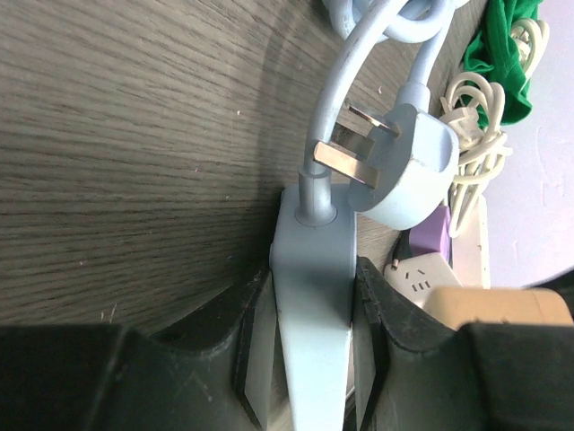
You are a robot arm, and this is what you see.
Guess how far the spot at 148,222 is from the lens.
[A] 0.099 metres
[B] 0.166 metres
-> A
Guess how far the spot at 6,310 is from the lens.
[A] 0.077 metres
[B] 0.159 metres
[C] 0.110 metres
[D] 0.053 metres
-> A
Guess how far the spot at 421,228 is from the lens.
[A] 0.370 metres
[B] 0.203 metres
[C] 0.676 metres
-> A
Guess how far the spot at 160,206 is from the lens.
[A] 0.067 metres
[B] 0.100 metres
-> B
